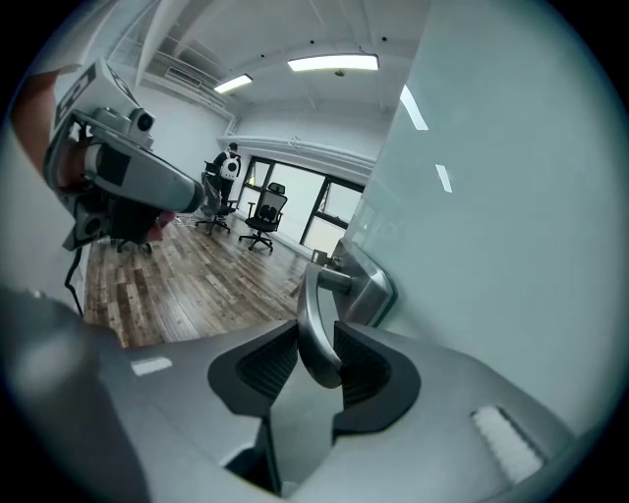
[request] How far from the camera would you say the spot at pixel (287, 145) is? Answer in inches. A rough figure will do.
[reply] It's 101 inches away.
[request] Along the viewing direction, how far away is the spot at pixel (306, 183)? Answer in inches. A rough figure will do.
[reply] About 120 inches from the camera.
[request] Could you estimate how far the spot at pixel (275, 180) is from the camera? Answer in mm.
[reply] That's 3373 millimeters.
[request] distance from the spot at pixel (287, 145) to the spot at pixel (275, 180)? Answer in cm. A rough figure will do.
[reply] approx 98 centimeters
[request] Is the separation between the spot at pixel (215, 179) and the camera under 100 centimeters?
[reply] No
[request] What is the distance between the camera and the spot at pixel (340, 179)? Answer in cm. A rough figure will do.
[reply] Looks like 274 centimeters.
